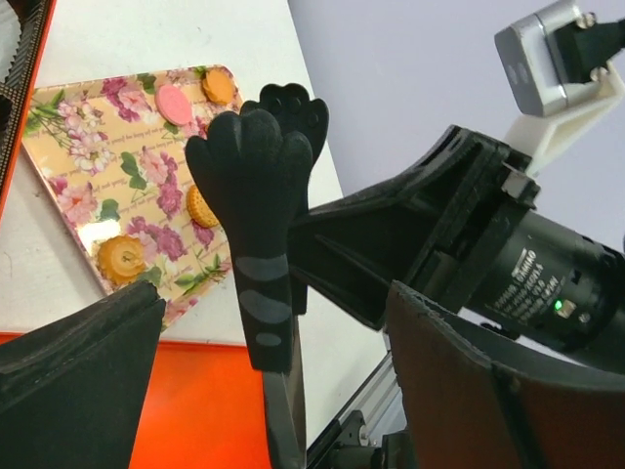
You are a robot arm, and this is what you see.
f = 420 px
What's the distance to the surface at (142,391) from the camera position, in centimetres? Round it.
I'd estimate 13 centimetres.
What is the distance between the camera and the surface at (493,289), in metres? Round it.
The camera is 0.19 metres from the surface at (493,289).
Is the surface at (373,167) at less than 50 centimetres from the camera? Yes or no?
No
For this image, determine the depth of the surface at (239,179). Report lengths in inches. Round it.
It's about 6 inches away.
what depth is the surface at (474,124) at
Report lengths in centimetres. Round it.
It's 69 centimetres away.
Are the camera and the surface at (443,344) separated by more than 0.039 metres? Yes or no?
Yes
